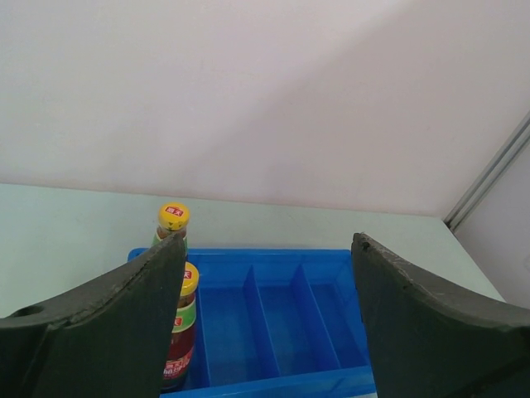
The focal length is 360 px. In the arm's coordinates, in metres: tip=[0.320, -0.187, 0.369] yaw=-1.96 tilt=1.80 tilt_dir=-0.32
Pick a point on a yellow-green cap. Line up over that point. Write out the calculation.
Yellow-green cap: pixel (173, 215)
Spot straight below the gripper: below the picture
Offset right in the picture ≈ -0.060 m
Offset up in the picture ≈ 0.186 m
Picture right, in the arm's axes = (cos(yaw), sin(yaw)) = (cos(-1.96), sin(-1.96)) = (-0.379, -0.925)
Picture up, in the arm's axes = (-sin(yaw), cos(yaw)) = (0.925, -0.379)
Move = offset right * picture right + offset up * picture up = -0.060 * (-0.379, -0.925) + 0.186 * (0.925, -0.379) = (0.195, -0.015) m
New position = tip + move = (0.320, -0.187) + (0.195, -0.015) = (0.515, -0.202) m
Distance to move = sqrt(0.195^2 + (-0.015)^2) = 0.196 m
Lined up before the move (within 0.02 m)? 0.196 >= 0.02, so no
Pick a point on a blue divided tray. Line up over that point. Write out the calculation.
Blue divided tray: pixel (283, 314)
Spot straight below the gripper: below the picture
Offset right in the picture ≈ 0.124 m
Offset up in the picture ≈ 0.228 m
Picture right, in the arm's axes = (cos(yaw), sin(yaw)) = (cos(-1.96), sin(-1.96)) = (-0.379, -0.925)
Picture up, in the arm's axes = (-sin(yaw), cos(yaw)) = (0.925, -0.379)
Move = offset right * picture right + offset up * picture up = 0.124 * (-0.379, -0.925) + 0.228 * (0.925, -0.379) = (0.164, -0.201) m
New position = tip + move = (0.320, -0.187) + (0.164, -0.201) = (0.484, -0.388) m
Distance to move = sqrt(0.164^2 + (-0.201)^2) = 0.259 m
Lined up before the move (within 0.02 m)? 0.259 >= 0.02, so no
